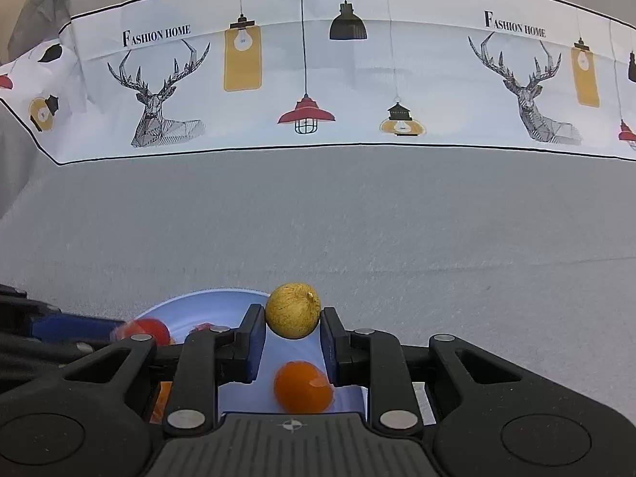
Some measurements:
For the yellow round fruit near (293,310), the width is 0.8 inches.
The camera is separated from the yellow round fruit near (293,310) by 5.3 inches.
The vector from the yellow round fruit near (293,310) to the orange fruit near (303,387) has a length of 4.0 inches.
